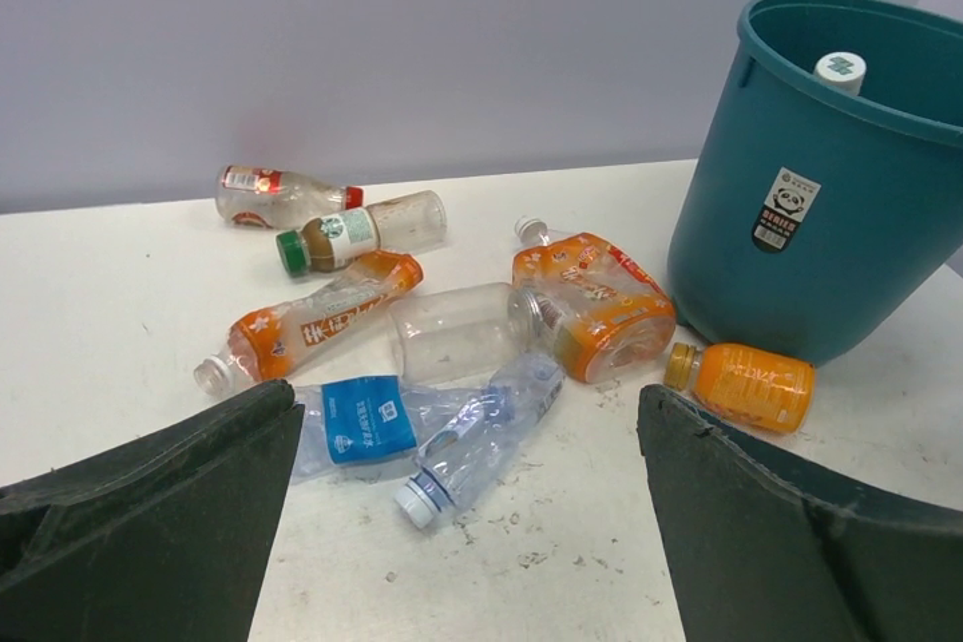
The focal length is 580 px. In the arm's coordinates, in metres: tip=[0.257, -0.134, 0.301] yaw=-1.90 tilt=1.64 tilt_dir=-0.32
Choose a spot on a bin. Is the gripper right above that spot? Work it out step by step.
Bin: pixel (843, 226)
Where the gripper would land: below the image
Gap right in the image ≈ 0.270 m
Gap up in the image ≈ 0.246 m
Image right, in the arm's axes = (cos(yaw), sin(yaw)) = (cos(-1.90), sin(-1.90)) = (-0.323, -0.946)
Image up, in the arm's axes = (-sin(yaw), cos(yaw)) = (0.946, -0.323)
Move = gap right × image right + gap up × image up = 0.270 × (-0.323, -0.946) + 0.246 × (0.946, -0.323) = (0.146, -0.335) m
Goal = tip + move = (0.257, -0.134) + (0.146, -0.335) = (0.403, -0.469) m
Distance to move = √(0.146² + (-0.335)²) = 0.365 m
Lined up (within 0.02 m)? 0.365 ≥ 0.02, so no
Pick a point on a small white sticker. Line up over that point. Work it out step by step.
Small white sticker: pixel (787, 206)
Where the gripper would land: below the image
Gap right in the image ≈ 0.237 m
Gap up in the image ≈ 0.268 m
Image right, in the arm's axes = (cos(yaw), sin(yaw)) = (cos(-1.90), sin(-1.90)) = (-0.323, -0.946)
Image up, in the arm's axes = (-sin(yaw), cos(yaw)) = (0.946, -0.323)
Move = gap right × image right + gap up × image up = 0.237 × (-0.323, -0.946) + 0.268 × (0.946, -0.323) = (0.177, -0.311) m
Goal = tip + move = (0.257, -0.134) + (0.177, -0.311) = (0.434, -0.445) m
Distance to move = √(0.177² + (-0.311)²) = 0.358 m
Lined up before the move (within 0.02 m)? 0.358 ≥ 0.02, so no
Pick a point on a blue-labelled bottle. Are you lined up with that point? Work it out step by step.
Blue-labelled bottle: pixel (364, 417)
Where the gripper would land: below the image
Gap right in the image ≈ -0.059 m
Gap up in the image ≈ 0.161 m
Image right, in the arm's axes = (cos(yaw), sin(yaw)) = (cos(-1.90), sin(-1.90)) = (-0.323, -0.946)
Image up, in the arm's axes = (-sin(yaw), cos(yaw)) = (0.946, -0.323)
Move = gap right × image right + gap up × image up = -0.059 × (-0.323, -0.946) + 0.161 × (0.946, -0.323) = (0.171, 0.004) m
Goal = tip + move = (0.257, -0.134) + (0.171, 0.004) = (0.428, -0.130) m
Distance to move = √(0.171² + 0.004²) = 0.171 m
Lined up (within 0.02 m)? 0.171 ≥ 0.02, so no
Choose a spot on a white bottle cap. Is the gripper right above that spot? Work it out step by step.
White bottle cap: pixel (837, 70)
Where the gripper would land: below the image
Gap right in the image ≈ 0.238 m
Gap up in the image ≈ 0.297 m
Image right, in the arm's axes = (cos(yaw), sin(yaw)) = (cos(-1.90), sin(-1.90)) = (-0.323, -0.946)
Image up, in the arm's axes = (-sin(yaw), cos(yaw)) = (0.946, -0.323)
Move = gap right × image right + gap up × image up = 0.238 × (-0.323, -0.946) + 0.297 × (0.946, -0.323) = (0.204, -0.321) m
Goal = tip + move = (0.257, -0.134) + (0.204, -0.321) = (0.461, -0.455) m
Distance to move = √(0.204² + (-0.321)²) = 0.380 m
Lined up (within 0.02 m)? 0.380 ≥ 0.02, so no
